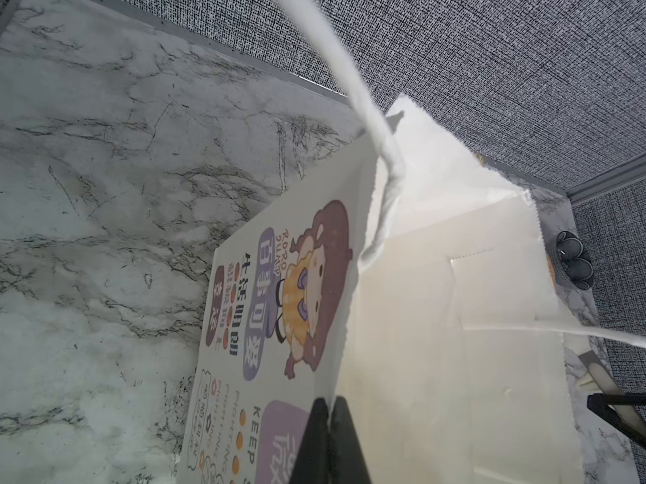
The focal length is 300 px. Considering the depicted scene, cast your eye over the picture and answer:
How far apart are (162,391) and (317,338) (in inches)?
11.17

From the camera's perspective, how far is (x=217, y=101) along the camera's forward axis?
1.410ft

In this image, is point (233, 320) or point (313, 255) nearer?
point (313, 255)

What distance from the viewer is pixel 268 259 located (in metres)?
0.157

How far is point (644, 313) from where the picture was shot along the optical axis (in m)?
0.648

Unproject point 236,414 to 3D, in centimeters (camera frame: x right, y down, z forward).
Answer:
(-4.6, 8.5, 15.7)

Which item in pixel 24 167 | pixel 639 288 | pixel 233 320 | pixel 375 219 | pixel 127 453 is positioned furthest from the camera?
pixel 639 288

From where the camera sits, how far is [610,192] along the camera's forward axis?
0.725 m

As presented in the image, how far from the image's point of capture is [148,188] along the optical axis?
1.164 ft

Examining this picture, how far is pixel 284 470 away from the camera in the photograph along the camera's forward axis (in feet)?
0.356

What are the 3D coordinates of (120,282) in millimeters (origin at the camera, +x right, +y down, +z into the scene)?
(-215, 41, 316)

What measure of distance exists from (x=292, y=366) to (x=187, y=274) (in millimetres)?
274

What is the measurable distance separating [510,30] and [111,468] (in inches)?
28.25

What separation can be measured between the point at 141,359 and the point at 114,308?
5.7cm

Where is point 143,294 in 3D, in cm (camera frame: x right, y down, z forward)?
(-19.4, 5.3, 32.2)

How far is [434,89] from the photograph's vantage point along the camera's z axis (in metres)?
0.554

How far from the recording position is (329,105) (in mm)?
519

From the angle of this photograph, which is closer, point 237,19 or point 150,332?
point 150,332

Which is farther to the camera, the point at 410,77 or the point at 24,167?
the point at 410,77

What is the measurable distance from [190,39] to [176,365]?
1.405 ft

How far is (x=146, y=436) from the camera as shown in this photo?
28.9 cm

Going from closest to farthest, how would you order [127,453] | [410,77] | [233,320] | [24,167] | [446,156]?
1. [446,156]
2. [233,320]
3. [127,453]
4. [24,167]
5. [410,77]

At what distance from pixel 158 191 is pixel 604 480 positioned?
2.836 ft
